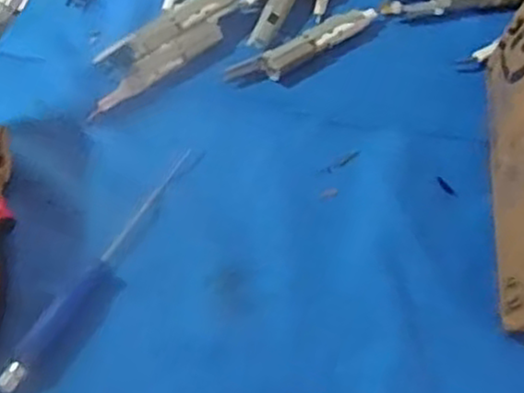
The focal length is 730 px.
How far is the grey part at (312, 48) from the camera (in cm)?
52.9
